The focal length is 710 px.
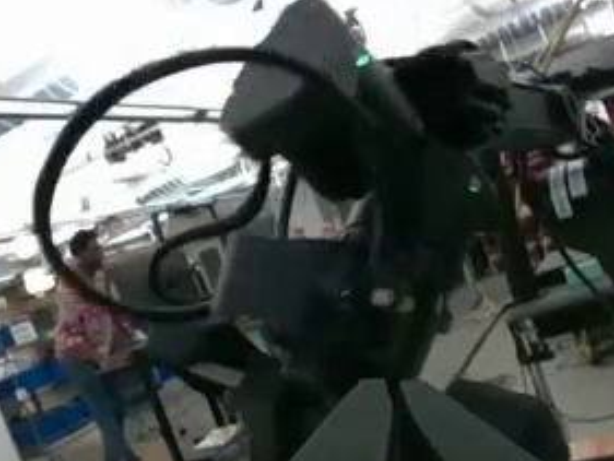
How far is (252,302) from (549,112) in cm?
30.3

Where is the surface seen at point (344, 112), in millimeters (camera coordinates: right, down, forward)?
(15, -45, 278)

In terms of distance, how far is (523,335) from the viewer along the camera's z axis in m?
1.19

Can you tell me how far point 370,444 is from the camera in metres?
0.08

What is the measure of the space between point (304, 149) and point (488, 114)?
0.338 ft

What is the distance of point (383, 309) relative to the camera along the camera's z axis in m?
0.28

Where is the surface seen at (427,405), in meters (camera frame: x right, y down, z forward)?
(0.016, 0.023, 0.091)

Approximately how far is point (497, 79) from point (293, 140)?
0.13 meters

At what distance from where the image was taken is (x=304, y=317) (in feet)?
0.89

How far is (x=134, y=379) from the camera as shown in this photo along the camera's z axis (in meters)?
4.45

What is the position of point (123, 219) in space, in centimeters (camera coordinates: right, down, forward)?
(-129.4, -6.9, 507.9)

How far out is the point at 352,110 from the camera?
0.28m

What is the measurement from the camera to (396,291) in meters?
0.29

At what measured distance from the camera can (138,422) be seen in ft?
14.74

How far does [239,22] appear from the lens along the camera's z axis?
448.0 centimetres

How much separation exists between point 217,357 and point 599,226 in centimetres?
37.3
